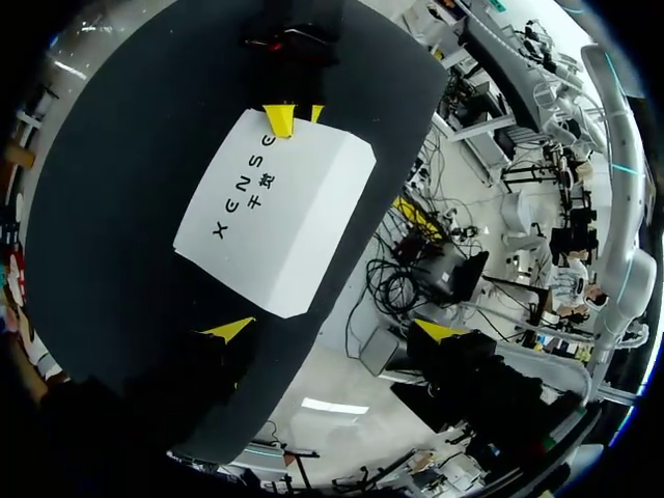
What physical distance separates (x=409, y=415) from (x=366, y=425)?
1.539 ft

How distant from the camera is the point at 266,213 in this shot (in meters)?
0.194

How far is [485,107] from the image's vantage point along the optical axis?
1250 mm

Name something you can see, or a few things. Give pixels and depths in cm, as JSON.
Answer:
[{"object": "box", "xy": [275, 208], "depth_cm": 19.3}]

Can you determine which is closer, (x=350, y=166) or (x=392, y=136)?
(x=350, y=166)

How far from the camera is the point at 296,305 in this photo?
0.638ft

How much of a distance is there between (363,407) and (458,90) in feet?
8.596

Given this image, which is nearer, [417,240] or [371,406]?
[417,240]

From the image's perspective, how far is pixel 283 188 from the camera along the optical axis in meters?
0.195

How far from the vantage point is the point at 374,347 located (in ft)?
3.431

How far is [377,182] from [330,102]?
0.150 metres

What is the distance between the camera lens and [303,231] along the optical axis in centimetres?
18.9

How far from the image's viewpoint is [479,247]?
1.574 metres

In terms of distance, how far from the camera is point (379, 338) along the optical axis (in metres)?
1.054

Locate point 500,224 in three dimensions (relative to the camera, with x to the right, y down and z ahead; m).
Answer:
(1.641, -0.188, 1.700)

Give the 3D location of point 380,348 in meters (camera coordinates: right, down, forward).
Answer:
(0.235, 0.531, 1.008)

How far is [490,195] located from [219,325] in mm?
2160

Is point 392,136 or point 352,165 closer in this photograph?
point 352,165
